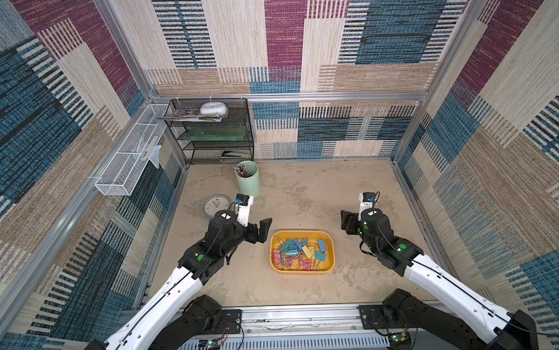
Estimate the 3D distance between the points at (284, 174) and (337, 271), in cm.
53.6
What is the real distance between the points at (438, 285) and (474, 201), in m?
0.461
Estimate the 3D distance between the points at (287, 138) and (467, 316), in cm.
93.8
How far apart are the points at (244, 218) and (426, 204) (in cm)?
86.3
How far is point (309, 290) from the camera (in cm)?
81.5
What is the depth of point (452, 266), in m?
0.879
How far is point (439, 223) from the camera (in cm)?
94.4
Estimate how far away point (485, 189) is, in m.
0.720
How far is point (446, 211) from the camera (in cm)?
90.1
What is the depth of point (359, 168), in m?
1.201
